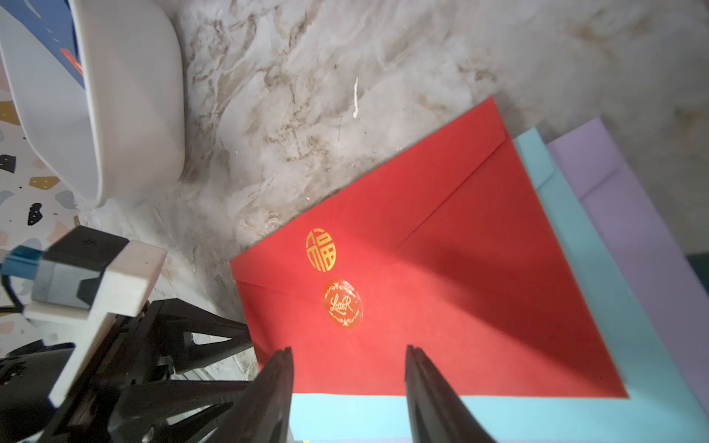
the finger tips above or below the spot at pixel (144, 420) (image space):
Above.
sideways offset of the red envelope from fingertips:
Right: 0.036 metres.
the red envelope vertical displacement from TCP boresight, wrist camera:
Up: 0.017 metres.
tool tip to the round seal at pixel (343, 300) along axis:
0.054 metres.
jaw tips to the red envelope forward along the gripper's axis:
0.039 metres.
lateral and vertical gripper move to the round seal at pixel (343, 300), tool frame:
Left: 0.004 metres and down: 0.022 metres.
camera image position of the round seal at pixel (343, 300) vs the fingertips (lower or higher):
Higher.
